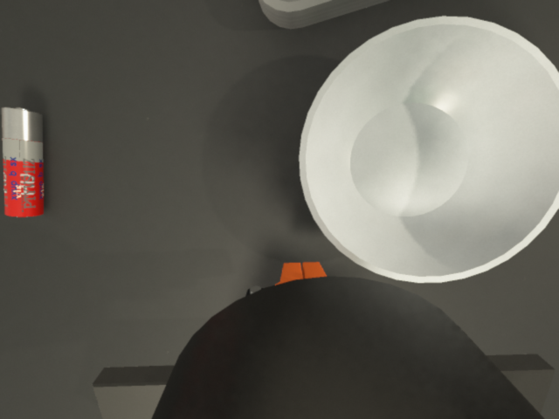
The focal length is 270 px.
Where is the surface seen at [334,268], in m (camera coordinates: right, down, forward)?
(0.033, 0.036, 0.162)

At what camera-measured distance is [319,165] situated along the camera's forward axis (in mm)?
135

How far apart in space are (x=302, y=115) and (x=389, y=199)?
0.069 metres

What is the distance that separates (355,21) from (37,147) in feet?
0.668

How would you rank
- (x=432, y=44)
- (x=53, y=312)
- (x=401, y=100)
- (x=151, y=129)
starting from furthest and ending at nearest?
(x=53, y=312) > (x=151, y=129) > (x=401, y=100) > (x=432, y=44)

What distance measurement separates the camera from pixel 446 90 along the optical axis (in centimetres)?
13.4

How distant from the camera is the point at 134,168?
0.169 m

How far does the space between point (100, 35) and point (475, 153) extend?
0.739 feet

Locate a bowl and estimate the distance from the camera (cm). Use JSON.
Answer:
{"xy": [434, 149], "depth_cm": 14.3}

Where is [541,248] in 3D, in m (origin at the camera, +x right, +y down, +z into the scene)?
(0.144, 0.021, 0.146)

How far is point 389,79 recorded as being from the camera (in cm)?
13.3

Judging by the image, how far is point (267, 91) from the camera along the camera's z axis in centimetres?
15.3

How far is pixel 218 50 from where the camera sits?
0.153 metres

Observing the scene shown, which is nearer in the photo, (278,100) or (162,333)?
(278,100)

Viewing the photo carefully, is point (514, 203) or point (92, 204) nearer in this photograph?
point (514, 203)

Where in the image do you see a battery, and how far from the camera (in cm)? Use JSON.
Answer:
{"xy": [23, 161], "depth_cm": 16.1}

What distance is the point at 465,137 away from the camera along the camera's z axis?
0.140 metres

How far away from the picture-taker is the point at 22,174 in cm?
16.2

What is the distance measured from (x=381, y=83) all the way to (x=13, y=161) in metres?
0.215
